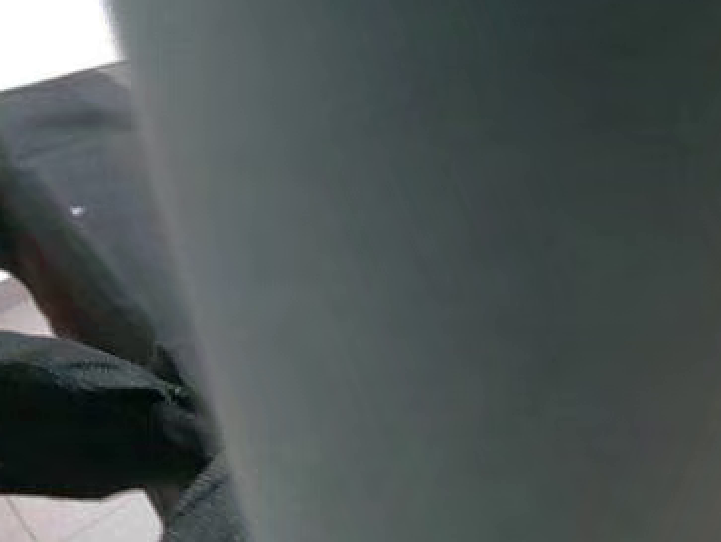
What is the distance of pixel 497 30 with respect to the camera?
0.125 ft

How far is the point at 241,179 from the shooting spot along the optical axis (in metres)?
0.047

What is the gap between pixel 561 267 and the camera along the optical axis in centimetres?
4.2

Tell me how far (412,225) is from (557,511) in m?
0.021

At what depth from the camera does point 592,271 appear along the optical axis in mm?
42

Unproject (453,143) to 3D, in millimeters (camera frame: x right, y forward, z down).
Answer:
(5, 41, -7)

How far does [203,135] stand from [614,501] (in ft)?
0.108

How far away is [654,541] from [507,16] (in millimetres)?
34

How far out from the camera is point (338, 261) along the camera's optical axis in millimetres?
46

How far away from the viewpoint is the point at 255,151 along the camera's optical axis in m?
0.045

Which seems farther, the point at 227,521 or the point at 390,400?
the point at 227,521

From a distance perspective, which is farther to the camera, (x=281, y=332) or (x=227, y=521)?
(x=227, y=521)

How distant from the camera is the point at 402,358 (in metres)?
0.047

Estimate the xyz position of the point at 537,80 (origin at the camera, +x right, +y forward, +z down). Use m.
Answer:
(0.009, 0.039, -0.009)

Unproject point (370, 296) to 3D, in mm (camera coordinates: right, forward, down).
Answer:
(1, 46, 1)

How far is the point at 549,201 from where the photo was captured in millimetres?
41

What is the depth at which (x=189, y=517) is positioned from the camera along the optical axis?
0.242ft
